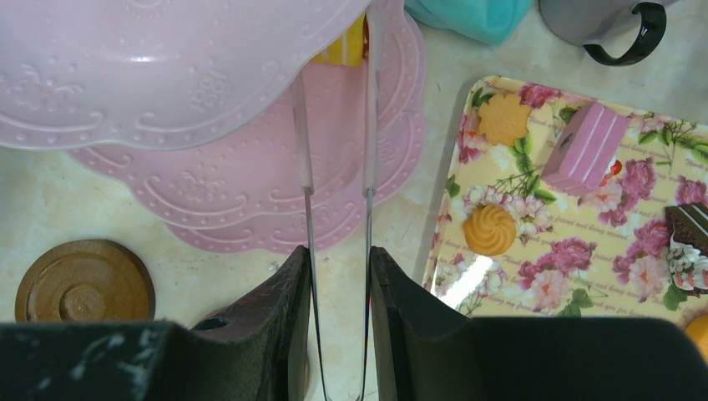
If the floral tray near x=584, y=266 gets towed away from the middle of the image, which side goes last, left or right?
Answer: Left
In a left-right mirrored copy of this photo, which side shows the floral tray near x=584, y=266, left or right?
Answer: Left
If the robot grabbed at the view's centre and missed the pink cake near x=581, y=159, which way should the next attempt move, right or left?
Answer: Right
